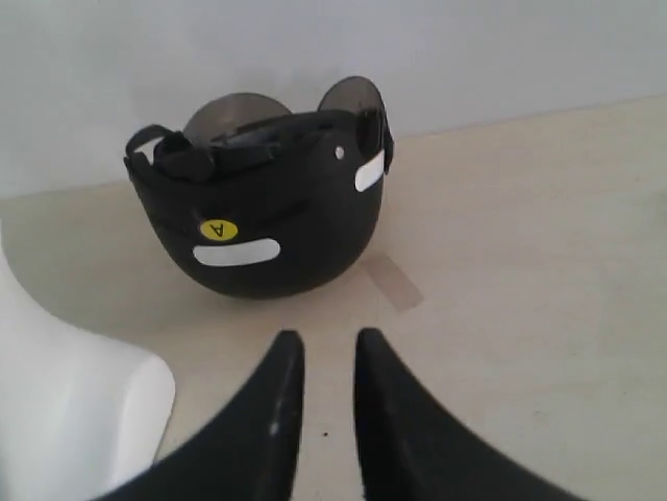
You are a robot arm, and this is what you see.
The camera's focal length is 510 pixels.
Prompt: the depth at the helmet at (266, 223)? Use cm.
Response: 36.1cm

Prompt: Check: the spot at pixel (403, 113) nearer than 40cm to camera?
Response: No

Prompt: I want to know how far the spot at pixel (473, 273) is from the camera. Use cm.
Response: 46.4cm

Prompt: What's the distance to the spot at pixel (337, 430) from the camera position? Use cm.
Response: 37.9cm

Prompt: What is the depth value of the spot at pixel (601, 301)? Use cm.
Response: 41.0cm

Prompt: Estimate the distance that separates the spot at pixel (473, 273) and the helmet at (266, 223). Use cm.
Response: 20.7cm

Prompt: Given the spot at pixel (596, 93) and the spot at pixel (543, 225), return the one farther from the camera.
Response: The spot at pixel (596, 93)

